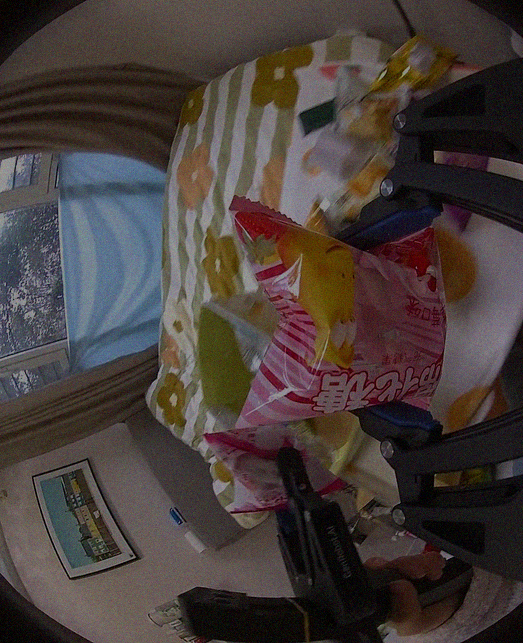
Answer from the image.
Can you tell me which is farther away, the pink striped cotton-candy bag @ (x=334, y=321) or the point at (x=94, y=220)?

the point at (x=94, y=220)

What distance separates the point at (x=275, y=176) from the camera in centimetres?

roughly 55.6 cm

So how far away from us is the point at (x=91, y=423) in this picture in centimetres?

roughly 115.9 cm

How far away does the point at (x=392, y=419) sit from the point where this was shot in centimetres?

roughly 7.5 cm

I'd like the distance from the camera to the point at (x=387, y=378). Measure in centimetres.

roughly 8.4 cm

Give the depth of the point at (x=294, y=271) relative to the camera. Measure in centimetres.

roughly 8.0 cm

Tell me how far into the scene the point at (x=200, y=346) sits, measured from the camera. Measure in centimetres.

roughly 42.2 cm

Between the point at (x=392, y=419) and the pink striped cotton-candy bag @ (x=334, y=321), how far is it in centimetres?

roughly 4.2 cm

